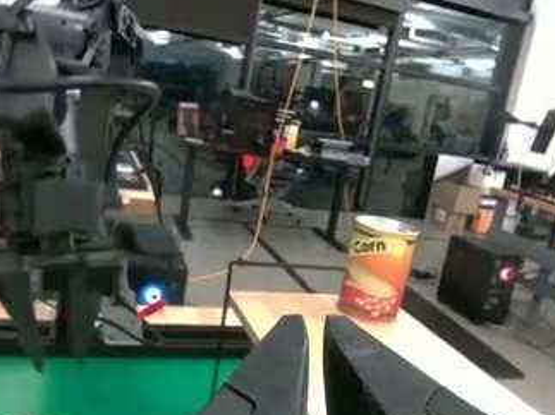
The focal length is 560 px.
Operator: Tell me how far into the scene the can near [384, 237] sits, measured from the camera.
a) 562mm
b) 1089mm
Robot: a
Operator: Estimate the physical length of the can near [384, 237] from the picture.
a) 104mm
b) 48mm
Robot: a
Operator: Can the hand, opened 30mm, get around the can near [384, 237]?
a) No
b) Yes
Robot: a
